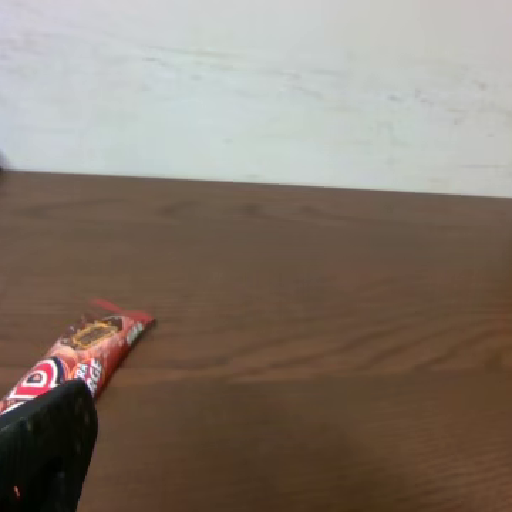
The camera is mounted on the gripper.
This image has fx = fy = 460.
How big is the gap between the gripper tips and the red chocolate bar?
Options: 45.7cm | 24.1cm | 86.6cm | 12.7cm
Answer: 24.1cm
